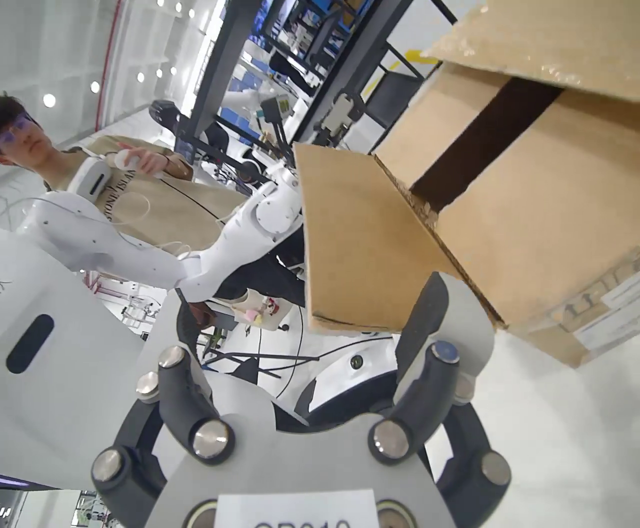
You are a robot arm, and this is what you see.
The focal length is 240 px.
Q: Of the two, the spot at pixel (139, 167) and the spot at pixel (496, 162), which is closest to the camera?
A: spot at pixel (496, 162)
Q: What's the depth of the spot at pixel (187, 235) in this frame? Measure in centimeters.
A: 82.1
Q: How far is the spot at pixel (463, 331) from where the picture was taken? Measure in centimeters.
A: 7.7
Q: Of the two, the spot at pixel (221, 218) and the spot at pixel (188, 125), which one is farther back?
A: spot at pixel (221, 218)
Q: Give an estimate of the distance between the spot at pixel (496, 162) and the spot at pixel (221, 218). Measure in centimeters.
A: 86.3
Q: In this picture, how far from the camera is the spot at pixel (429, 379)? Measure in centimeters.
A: 6.8
